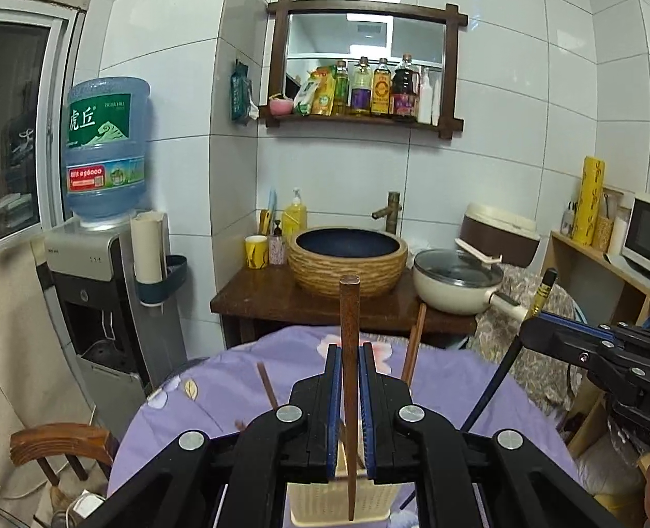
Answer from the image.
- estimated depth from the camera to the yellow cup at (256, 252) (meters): 1.15
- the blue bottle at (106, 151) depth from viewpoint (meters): 0.64
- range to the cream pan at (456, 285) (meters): 0.80
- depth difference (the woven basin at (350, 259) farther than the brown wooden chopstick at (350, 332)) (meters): 0.74
